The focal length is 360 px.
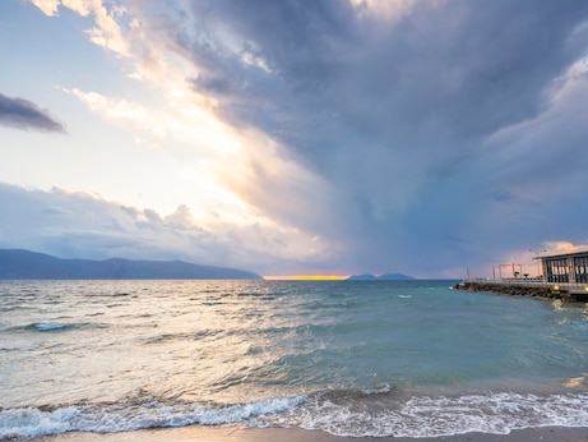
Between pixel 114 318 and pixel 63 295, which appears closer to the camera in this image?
pixel 114 318

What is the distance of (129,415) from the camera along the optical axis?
363 inches

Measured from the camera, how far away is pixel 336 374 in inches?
469

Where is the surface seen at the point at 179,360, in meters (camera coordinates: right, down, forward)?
(-4.61, 5.76, 15.33)

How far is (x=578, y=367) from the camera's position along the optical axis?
1126 cm

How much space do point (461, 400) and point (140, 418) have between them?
7800mm

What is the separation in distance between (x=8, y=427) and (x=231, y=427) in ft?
17.0

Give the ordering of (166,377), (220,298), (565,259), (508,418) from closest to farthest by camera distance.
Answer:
1. (508,418)
2. (166,377)
3. (565,259)
4. (220,298)

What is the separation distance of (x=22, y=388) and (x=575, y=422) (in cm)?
1501

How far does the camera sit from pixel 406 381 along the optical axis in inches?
418

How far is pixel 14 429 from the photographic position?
8.70 metres

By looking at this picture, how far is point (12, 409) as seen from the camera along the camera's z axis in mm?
10001

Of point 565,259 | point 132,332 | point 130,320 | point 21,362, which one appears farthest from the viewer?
point 565,259

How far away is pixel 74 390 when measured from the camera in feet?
38.3

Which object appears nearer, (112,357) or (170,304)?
(112,357)

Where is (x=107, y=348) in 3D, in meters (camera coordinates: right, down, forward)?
(-9.13, 6.35, 18.94)

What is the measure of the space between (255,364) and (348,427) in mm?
7172

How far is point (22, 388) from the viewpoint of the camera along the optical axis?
12.0 meters

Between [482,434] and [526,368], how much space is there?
21.2ft

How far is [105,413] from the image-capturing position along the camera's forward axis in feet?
31.1

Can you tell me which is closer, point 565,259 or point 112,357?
point 112,357

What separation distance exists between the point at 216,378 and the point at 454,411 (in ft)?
25.2

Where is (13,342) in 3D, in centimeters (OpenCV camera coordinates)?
(-1481, 653, 2080)
